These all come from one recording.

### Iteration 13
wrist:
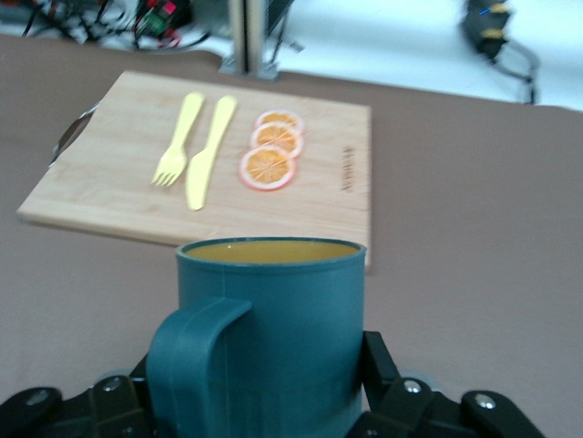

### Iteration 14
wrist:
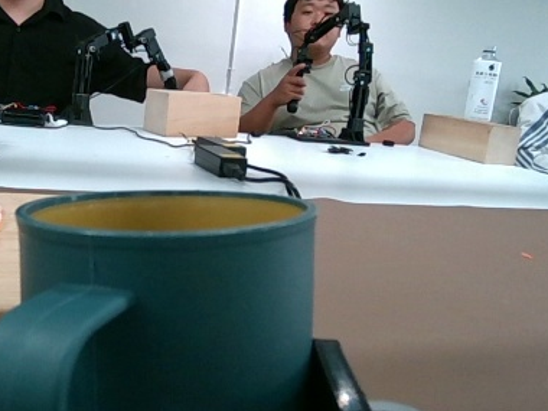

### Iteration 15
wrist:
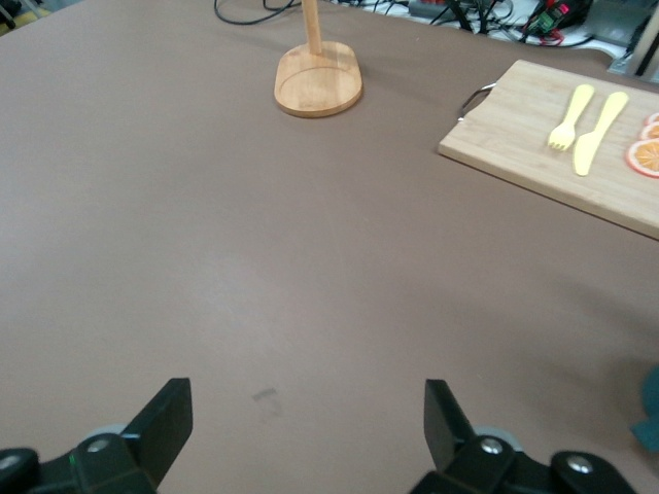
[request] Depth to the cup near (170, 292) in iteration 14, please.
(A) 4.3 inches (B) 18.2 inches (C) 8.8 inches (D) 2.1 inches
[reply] (A)
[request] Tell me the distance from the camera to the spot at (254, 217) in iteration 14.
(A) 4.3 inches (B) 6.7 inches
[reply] (B)
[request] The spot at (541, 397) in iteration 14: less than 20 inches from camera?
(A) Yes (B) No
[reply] (A)
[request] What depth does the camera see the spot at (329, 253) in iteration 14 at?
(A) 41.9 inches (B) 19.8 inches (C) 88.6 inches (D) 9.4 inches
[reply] (B)
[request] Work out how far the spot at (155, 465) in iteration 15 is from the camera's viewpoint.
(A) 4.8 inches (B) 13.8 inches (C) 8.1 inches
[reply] (A)
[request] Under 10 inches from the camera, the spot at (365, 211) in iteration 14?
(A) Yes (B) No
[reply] (B)
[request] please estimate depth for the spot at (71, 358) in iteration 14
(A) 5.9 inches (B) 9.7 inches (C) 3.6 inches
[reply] (C)
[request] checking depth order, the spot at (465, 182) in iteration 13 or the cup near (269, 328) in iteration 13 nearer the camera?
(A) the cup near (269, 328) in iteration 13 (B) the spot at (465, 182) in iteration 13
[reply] (A)
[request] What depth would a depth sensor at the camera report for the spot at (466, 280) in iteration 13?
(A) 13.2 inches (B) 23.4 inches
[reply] (A)
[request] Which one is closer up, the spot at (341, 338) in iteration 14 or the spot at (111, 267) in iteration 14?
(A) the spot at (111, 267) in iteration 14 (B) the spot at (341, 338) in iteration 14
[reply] (A)
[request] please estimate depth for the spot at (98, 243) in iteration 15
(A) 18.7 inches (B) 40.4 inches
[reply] (A)
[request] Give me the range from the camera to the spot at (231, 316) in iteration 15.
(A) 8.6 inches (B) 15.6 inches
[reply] (B)
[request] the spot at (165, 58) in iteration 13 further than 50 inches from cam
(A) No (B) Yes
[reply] (A)
